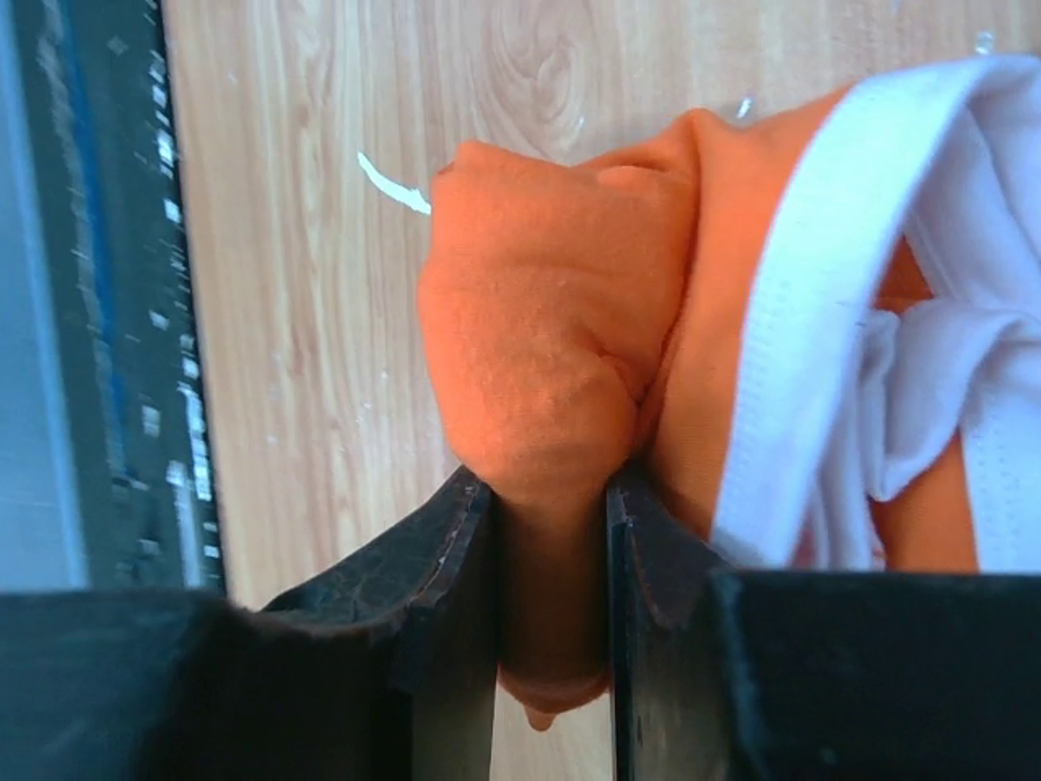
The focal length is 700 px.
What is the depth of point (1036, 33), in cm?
10.6
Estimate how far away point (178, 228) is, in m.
0.257
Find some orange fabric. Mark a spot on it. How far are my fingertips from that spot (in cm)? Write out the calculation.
Where the fingertips would meet: at (558, 471), depth ≈ 14.9 cm
Orange fabric: at (591, 264), depth ≈ 11.7 cm
Forward = object depth − fingertip depth = 11.7 − 14.9 = -3.2 cm
Right of the fingertips ≈ 0.7 cm
Down from the fingertips ≈ -3.8 cm
Distance = √(forward² + right² + down²) = √((-3.2)² + 0.7² + (-3.8)²) = 5.0 cm
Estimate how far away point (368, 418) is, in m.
0.206
